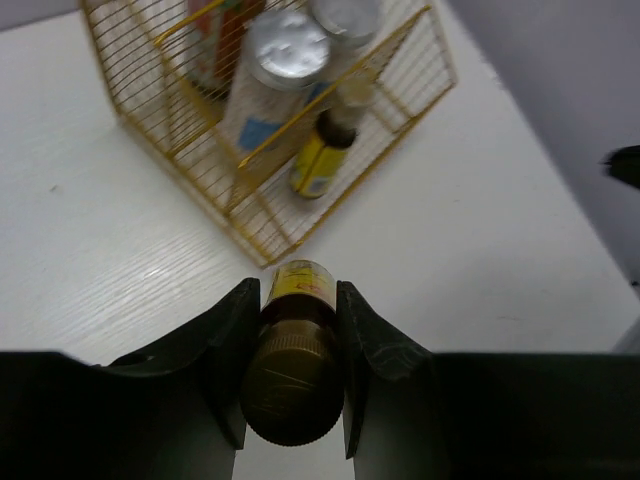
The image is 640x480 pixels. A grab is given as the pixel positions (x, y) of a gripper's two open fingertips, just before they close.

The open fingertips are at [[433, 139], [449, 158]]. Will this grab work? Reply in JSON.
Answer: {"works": false, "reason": "misses"}

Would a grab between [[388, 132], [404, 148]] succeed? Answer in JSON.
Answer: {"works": true}

